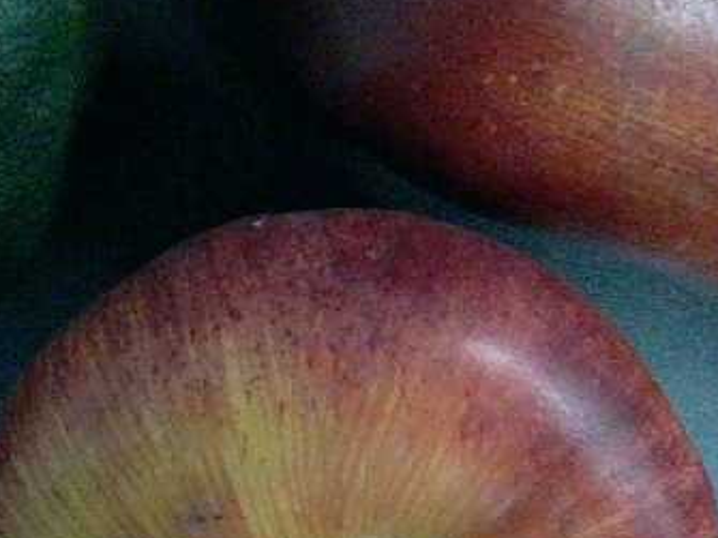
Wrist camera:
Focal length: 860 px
What's the length of the vector from the surface at (114, 491) to the surface at (624, 41)?
a: 0.062 m b: 0.123 m
-> a
the camera and the surface at (121, 459) less than 0.13 m apart?
a: Yes b: No
-> a
How far into the scene is the surface at (455, 371), counting from the camera?
a: 0.151 m b: 0.071 m
-> b
With the surface at (114, 491) as zero, what's the depth of the surface at (500, 78)?
-> 0.024 m.
